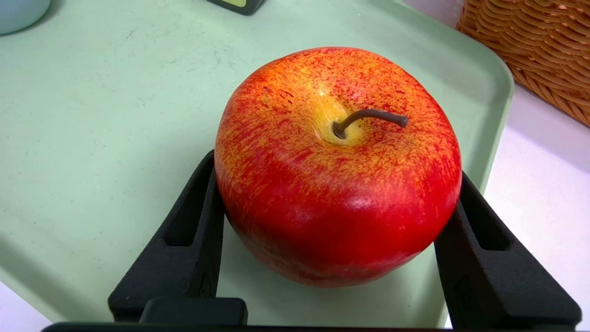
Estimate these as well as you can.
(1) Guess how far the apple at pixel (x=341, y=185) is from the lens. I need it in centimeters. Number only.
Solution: 6.9
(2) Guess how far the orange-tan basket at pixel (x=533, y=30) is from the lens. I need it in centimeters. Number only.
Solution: 18.5
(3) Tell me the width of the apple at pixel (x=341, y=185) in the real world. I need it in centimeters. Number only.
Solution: 7.0
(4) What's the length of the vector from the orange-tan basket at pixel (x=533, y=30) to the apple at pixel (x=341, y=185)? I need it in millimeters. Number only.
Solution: 200
